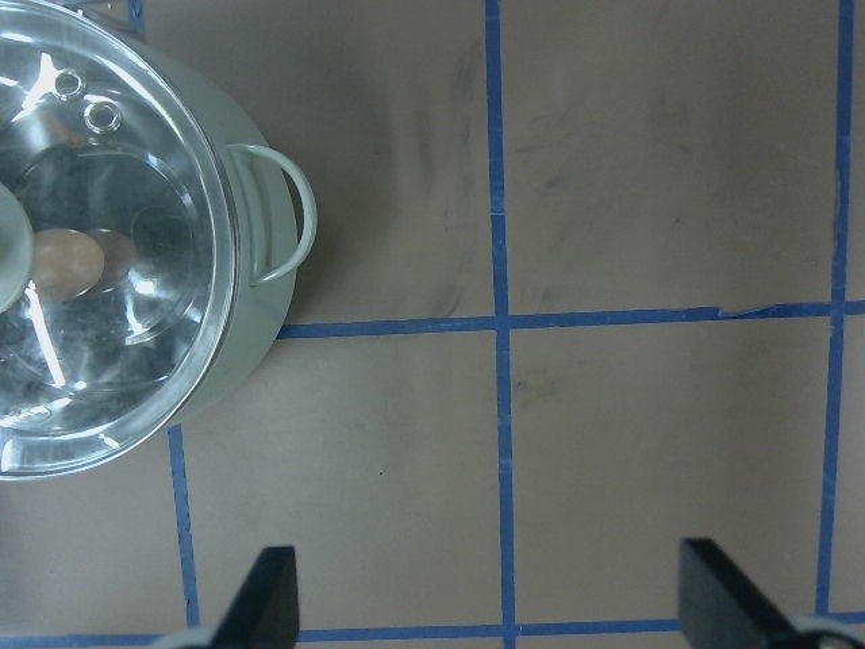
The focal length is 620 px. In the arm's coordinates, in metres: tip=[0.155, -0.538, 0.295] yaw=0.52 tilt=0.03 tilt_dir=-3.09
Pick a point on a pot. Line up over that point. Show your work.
Pot: pixel (152, 250)
Going straight down, the gripper lands at: (465, 374)
Offset right in the image ≈ -0.199 m
Offset up in the image ≈ 0.090 m
Image right, in the arm's axes = (cos(yaw), sin(yaw)) = (cos(0.52), sin(0.52)) = (0.868, 0.497)
Image up, in the arm's axes = (-sin(yaw), cos(yaw)) = (-0.497, 0.868)
Move = offset right × image right + offset up × image up = -0.199 × (0.868, 0.497) + 0.090 × (-0.497, 0.868) = (-0.217, -0.021) m
Goal = tip + move = (0.155, -0.538) + (-0.217, -0.021) = (-0.062, -0.559) m
Distance to move = √((-0.217)² + (-0.021)²) = 0.218 m
Lined up already (within 0.02 m)? 0.218 ≥ 0.02, so no
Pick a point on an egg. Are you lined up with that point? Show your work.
Egg: pixel (68, 257)
Going straight down, the gripper lands at: (465, 374)
Offset right in the image ≈ -0.235 m
Offset up in the image ≈ 0.085 m
Image right, in the arm's axes = (cos(yaw), sin(yaw)) = (cos(0.52), sin(0.52)) = (0.868, 0.497)
Image up, in the arm's axes = (-sin(yaw), cos(yaw)) = (-0.497, 0.868)
Move = offset right × image right + offset up × image up = -0.235 × (0.868, 0.497) + 0.085 × (-0.497, 0.868) = (-0.246, -0.043) m
Goal = tip + move = (0.155, -0.538) + (-0.246, -0.043) = (-0.091, -0.581) m
Distance to move = √((-0.246)² + (-0.043)²) = 0.250 m
Lined up (within 0.02 m)? 0.250 ≥ 0.02, so no
